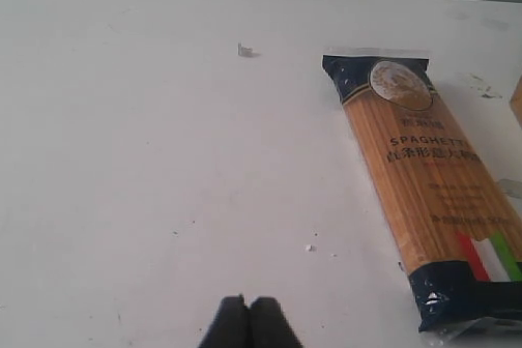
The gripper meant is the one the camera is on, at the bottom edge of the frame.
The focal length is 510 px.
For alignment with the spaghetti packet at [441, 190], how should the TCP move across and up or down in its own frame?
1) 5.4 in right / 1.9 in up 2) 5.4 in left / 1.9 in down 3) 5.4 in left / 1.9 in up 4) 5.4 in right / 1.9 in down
4
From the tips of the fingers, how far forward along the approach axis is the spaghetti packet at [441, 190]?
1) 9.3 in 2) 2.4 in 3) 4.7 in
1
